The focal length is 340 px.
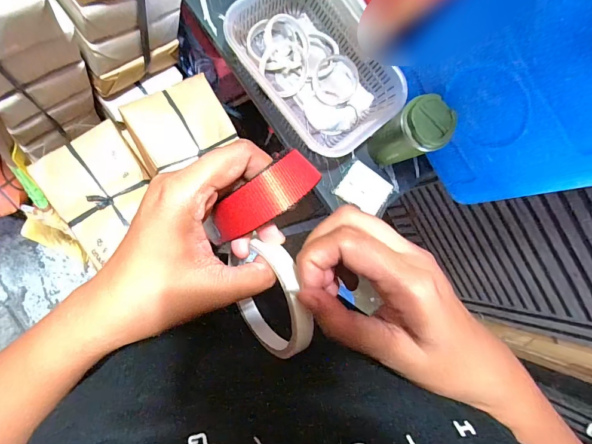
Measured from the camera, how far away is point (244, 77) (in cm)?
61.3

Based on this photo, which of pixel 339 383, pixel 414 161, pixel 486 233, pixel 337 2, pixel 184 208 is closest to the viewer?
pixel 184 208

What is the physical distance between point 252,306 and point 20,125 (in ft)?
2.069

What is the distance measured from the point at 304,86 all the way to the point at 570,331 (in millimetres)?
945

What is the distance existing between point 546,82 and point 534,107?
31mm

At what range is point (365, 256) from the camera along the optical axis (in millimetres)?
174

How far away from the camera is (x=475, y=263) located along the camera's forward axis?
1.171 meters

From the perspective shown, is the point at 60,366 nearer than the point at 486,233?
Yes

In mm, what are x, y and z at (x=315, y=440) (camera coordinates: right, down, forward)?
(10, 118, 182)

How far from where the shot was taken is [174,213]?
16.0 centimetres

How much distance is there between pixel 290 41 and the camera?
2.046 ft

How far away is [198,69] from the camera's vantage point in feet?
3.339

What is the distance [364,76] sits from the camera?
0.668m

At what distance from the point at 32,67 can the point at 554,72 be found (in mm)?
721

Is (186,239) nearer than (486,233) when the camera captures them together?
Yes

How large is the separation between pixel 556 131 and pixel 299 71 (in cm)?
38.6

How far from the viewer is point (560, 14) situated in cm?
41.8

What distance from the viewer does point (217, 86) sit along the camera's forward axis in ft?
3.371

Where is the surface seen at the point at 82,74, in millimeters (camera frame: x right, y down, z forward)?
(-396, -272, 595)

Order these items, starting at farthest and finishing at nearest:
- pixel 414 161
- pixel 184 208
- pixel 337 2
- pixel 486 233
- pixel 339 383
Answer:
pixel 486 233
pixel 414 161
pixel 337 2
pixel 339 383
pixel 184 208

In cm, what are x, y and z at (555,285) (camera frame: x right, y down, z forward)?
(65.1, 16.4, 95.5)

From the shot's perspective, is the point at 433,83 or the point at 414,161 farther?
the point at 414,161

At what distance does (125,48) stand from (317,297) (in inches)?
24.71
